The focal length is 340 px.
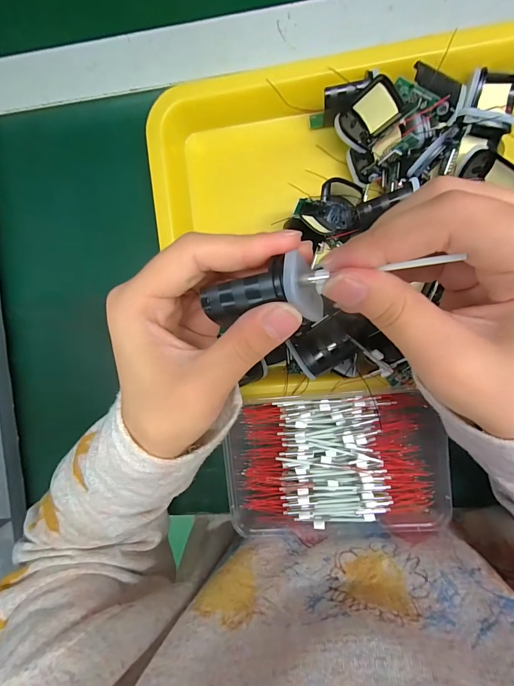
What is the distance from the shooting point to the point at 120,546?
25.1cm

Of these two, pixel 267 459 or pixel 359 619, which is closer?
pixel 359 619

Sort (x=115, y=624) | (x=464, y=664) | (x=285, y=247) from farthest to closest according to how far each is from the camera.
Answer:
(x=115, y=624)
(x=464, y=664)
(x=285, y=247)

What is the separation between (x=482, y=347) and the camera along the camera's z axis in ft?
0.365

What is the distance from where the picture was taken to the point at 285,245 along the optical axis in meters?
0.124

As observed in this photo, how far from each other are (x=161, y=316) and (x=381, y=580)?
218 millimetres

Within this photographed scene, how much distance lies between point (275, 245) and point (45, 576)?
0.263 metres

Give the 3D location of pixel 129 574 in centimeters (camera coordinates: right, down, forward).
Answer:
(-9.5, 17.1, 25.1)

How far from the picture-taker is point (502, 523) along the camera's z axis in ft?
0.839

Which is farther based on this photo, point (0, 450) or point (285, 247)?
point (0, 450)

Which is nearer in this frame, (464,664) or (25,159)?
(464,664)

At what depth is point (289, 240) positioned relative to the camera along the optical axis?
124 mm

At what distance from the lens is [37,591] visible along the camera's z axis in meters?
0.220

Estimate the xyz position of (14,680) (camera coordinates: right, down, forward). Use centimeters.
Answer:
(-12.5, 17.4, 17.5)

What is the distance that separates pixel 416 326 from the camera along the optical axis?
11.4 centimetres

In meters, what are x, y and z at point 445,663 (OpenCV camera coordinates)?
(0.091, 0.155, 0.164)

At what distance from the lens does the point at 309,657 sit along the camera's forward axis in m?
0.173

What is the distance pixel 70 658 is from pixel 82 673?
0.010m

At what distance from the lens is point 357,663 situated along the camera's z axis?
0.558 feet

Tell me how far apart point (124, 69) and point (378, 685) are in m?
0.468

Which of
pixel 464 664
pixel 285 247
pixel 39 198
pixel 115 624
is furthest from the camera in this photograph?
pixel 39 198

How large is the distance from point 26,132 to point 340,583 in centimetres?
45.6

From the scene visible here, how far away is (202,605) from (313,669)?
0.252 feet
